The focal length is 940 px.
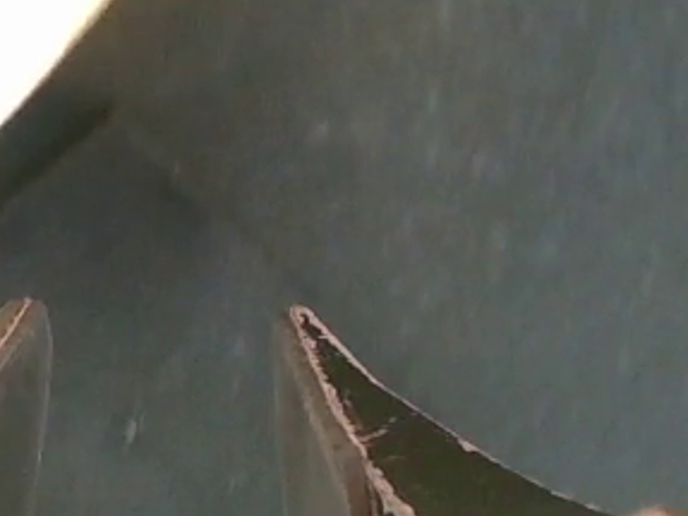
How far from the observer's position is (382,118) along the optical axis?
6.95 inches

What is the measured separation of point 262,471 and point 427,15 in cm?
10.1

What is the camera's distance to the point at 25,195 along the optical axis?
0.161 m

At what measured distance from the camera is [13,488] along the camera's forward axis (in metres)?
0.115

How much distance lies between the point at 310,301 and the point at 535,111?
5.7cm

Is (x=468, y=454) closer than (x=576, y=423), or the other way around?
(x=468, y=454)

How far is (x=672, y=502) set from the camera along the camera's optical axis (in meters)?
0.249

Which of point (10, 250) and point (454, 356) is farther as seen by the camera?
point (454, 356)

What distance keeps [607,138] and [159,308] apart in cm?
9.5

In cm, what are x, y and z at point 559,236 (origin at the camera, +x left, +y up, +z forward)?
(-4.4, 0.5, 20.2)

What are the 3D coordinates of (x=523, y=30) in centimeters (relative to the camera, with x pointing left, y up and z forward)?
(-3.3, 4.3, 17.8)

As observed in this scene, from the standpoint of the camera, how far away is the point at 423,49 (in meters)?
0.173

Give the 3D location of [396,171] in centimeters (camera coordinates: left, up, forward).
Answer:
(-1.0, 1.7, 18.3)

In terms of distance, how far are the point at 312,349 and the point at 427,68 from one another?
0.234ft

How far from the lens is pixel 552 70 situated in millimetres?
183

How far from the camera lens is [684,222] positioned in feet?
0.691

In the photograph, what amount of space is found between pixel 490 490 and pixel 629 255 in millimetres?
136

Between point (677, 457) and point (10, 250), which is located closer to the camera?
point (10, 250)

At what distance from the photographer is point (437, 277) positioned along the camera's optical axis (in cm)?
19.7

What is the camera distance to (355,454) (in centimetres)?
9.2

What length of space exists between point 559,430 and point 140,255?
0.109 meters

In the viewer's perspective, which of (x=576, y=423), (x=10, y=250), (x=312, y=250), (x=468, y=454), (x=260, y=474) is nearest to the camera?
(x=468, y=454)

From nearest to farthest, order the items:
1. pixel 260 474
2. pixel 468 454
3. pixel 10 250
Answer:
pixel 468 454 → pixel 10 250 → pixel 260 474
